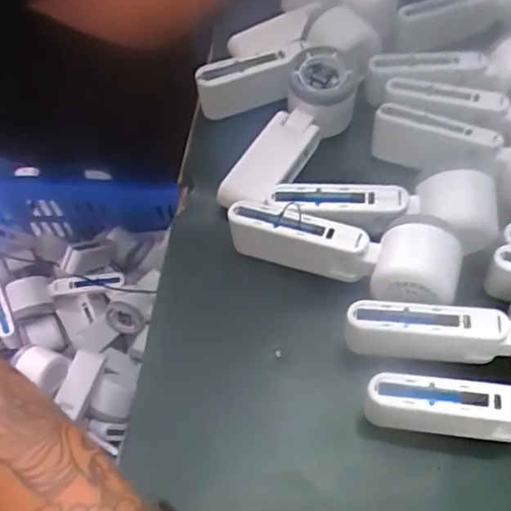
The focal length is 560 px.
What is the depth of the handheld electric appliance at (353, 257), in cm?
39.3
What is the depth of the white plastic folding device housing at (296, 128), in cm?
45.0
